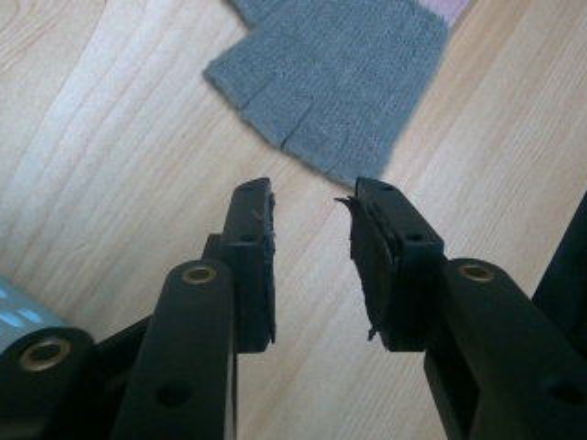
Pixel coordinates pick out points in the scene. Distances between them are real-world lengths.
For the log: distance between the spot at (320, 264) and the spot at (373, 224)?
Approx. 8.9 centimetres.
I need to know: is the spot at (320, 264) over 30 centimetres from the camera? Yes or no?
No.
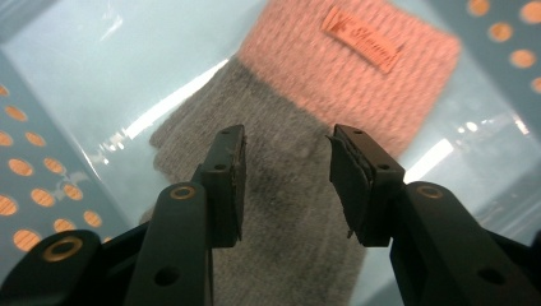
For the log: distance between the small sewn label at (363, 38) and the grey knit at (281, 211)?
Approx. 9.6 centimetres.
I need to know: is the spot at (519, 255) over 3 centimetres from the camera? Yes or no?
Yes.
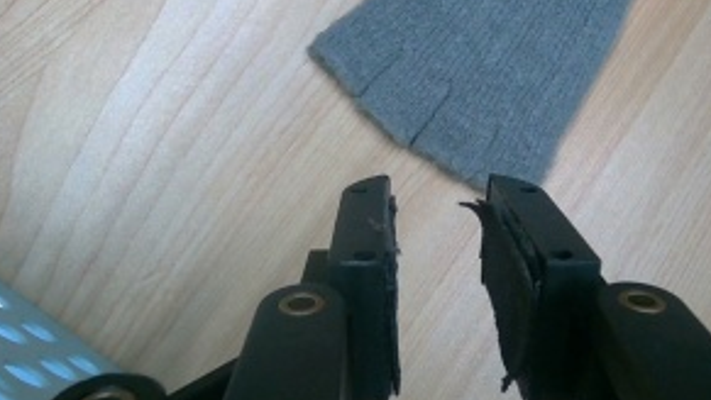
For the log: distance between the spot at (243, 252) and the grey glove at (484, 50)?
Approx. 11.2 centimetres.
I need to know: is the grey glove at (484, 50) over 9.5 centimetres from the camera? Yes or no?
Yes.
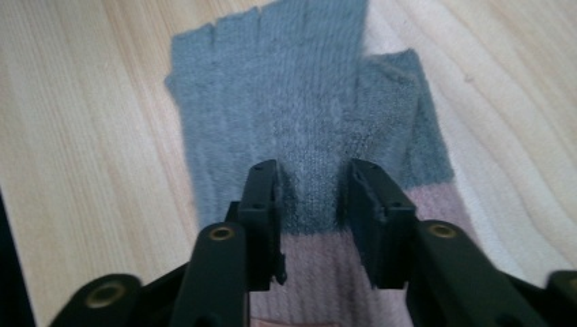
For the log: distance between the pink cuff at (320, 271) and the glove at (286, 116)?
Approx. 6.9 centimetres.
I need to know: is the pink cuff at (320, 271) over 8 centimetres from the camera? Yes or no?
Yes.
